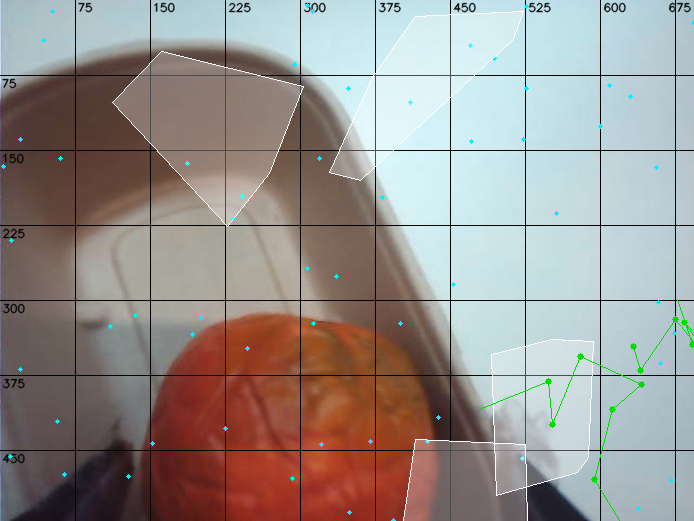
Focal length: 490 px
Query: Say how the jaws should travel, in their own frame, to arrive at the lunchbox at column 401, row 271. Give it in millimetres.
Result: About 22 millimeters to the right, 7 millimeters up and 60 millimeters forward.
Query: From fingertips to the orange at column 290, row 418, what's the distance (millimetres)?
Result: Estimated at 9 millimeters.
